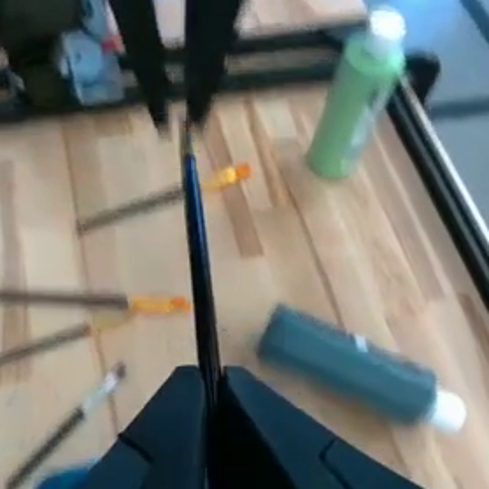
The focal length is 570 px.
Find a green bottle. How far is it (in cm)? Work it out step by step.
Position in the image: (351, 93)
Edge pixels: (331, 83), (385, 104)
Size in pixels = sqrt((385 - 331)**2 + (104 - 83)**2) = 58 px
Physical size ~ 4.9 cm
Distance = focal length * physical size / size in pixels = 570 * 4.9 / 58 = 48.2 cm
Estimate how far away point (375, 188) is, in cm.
57.4
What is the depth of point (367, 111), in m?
0.496
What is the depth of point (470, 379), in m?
0.483
